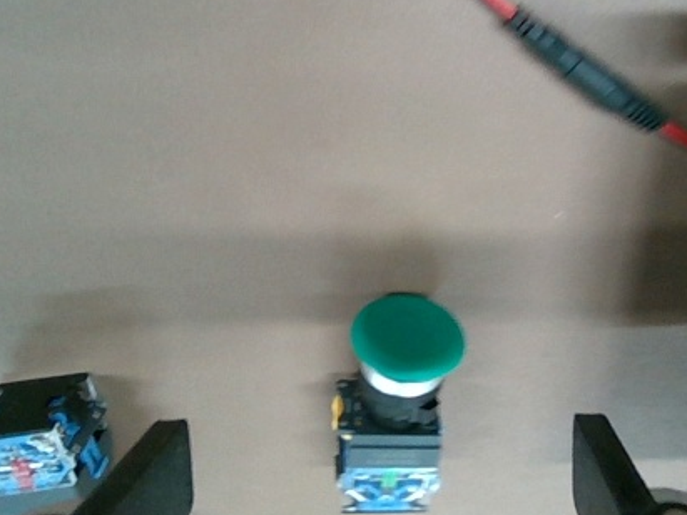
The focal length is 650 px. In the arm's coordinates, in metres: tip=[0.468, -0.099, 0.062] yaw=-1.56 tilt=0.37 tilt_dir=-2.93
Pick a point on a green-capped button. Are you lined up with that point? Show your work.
Green-capped button: pixel (408, 338)
Going straight down, the gripper lands at: (380, 275)
Gap right in the picture ≈ 0.008 m
Gap up in the picture ≈ -0.010 m
Picture right, in the arm's axes = (cos(yaw), sin(yaw)) = (cos(-1.56), sin(-1.56)) = (0.011, -1.000)
Picture up, in the arm's axes = (-sin(yaw), cos(yaw)) = (1.000, 0.011)
Move = gap right × picture right + gap up × picture up = 0.008 × (0.011, -1.000) + (-0.010) × (1.000, 0.011) = (-0.010, -0.008) m
Goal = tip + move = (0.468, -0.099) + (-0.010, -0.008) = (0.458, -0.107) m
Distance to move = √((-0.010)² + (-0.008)²) = 0.013 m
Lined up (within 0.02 m)? 0.013 < 0.02, so yes
